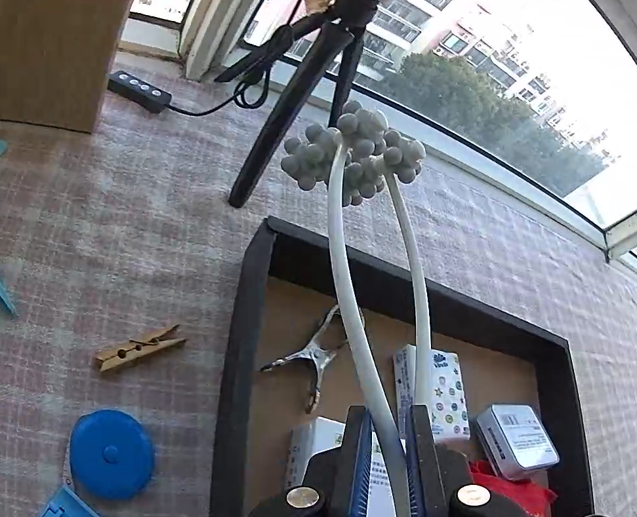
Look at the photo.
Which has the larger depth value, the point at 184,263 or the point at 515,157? the point at 515,157
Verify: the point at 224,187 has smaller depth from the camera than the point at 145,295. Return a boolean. false
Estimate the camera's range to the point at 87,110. 27.1 centimeters
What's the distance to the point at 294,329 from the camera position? 28.5 centimeters
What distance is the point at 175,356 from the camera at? 23.6 centimeters
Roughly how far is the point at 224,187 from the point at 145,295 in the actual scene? 11.6 centimeters
